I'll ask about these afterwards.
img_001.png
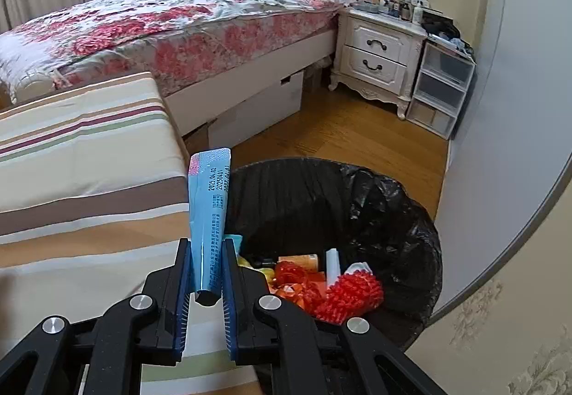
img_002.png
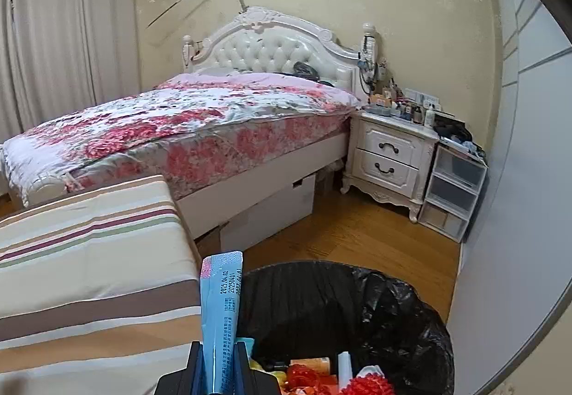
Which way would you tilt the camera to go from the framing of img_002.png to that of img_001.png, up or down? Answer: down
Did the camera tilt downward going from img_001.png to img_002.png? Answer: no
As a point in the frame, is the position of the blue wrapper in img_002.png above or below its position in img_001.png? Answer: below
